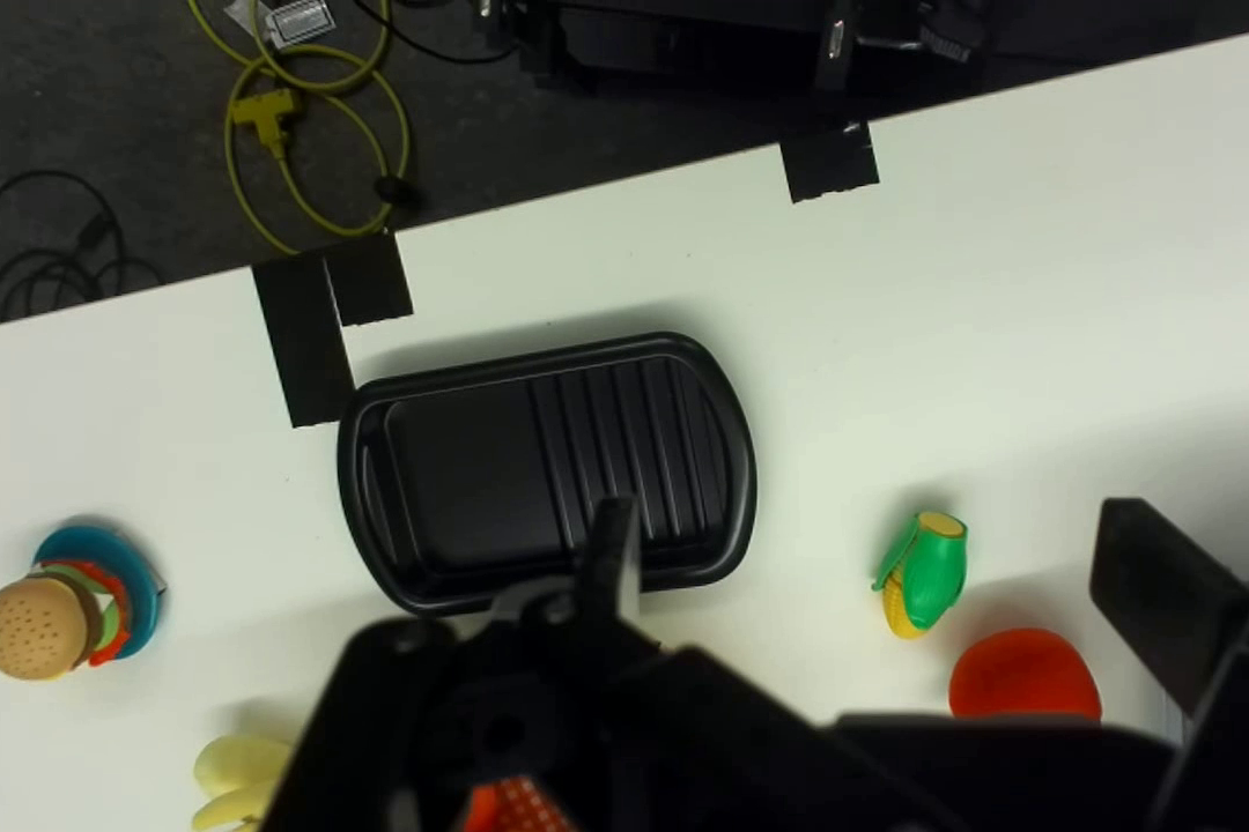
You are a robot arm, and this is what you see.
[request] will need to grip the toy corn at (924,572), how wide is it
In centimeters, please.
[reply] approximately 4.6 centimeters
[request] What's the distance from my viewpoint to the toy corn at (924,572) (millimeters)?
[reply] approximately 471 millimeters
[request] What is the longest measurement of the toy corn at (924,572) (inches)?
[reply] approximately 2.8 inches
